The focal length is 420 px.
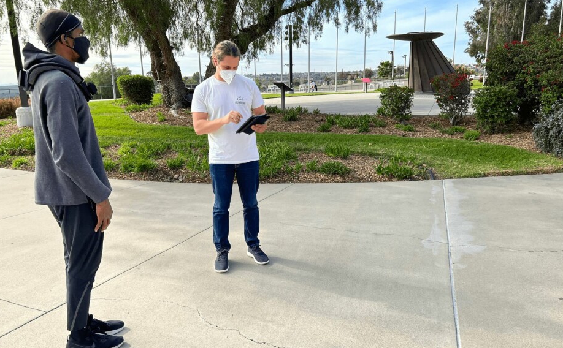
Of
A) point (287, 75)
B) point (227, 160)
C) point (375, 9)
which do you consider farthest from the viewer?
point (287, 75)

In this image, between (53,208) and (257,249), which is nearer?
(53,208)

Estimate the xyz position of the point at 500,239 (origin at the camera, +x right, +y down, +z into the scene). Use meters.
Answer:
(2.08, 0.62, 4.04)

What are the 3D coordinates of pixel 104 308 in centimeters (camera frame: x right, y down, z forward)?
(-123, 94, 292)

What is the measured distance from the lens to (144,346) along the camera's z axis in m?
2.50

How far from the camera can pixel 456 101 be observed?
10.6 m

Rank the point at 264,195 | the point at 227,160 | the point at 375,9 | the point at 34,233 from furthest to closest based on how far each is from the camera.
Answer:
the point at 375,9
the point at 264,195
the point at 34,233
the point at 227,160

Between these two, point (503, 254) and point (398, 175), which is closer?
point (503, 254)

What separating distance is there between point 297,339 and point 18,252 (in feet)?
9.57

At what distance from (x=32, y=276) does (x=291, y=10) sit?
422 inches

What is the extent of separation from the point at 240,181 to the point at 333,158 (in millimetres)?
4349

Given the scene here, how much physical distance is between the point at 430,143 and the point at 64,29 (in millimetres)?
7637

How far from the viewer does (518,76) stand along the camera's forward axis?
30.9ft

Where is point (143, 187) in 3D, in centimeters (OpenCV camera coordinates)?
(-211, 21, 642)

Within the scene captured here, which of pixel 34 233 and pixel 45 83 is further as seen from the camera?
pixel 34 233

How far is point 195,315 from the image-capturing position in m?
2.83

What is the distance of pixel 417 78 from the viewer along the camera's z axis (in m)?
27.4

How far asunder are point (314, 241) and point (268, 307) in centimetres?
130

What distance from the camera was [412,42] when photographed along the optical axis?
90.9ft

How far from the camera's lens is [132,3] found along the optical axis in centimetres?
1001

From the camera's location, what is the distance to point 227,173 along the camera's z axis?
11.4 feet

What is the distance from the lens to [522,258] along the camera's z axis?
3.61 m

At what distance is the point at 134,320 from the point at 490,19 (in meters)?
59.5
